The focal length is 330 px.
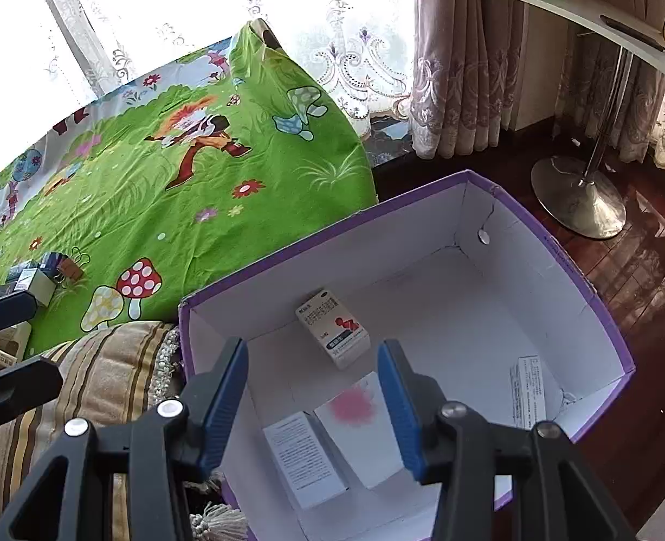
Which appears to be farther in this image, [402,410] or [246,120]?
[246,120]

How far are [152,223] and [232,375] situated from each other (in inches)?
12.37

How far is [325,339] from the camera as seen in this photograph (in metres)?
0.305

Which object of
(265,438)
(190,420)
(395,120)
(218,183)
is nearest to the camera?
(190,420)

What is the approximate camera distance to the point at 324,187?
316mm

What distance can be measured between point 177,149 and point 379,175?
810 mm

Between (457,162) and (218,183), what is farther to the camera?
(457,162)

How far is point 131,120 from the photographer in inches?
21.12

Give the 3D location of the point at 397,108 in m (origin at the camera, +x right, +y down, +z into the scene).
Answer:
(0.237, -0.571, 1.071)

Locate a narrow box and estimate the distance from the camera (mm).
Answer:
(529,393), 250 mm

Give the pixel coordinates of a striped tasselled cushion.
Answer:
(93, 381)

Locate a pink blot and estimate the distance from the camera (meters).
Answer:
(352,405), 0.274 meters

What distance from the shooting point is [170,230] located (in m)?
0.331

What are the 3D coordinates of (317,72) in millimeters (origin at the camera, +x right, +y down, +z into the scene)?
(-36, -571, 844)

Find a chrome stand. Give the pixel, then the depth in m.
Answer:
(579, 192), 0.977 m

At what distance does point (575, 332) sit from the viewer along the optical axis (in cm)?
23.4

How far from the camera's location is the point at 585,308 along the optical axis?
8.51 inches

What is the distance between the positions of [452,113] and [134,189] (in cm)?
91.2

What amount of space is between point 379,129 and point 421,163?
0.193m

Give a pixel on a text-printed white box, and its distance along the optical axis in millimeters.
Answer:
(305, 457), 252 millimeters

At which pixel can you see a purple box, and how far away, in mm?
(310, 244), 285 mm

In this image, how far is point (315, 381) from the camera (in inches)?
12.28

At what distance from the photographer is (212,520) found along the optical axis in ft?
0.457
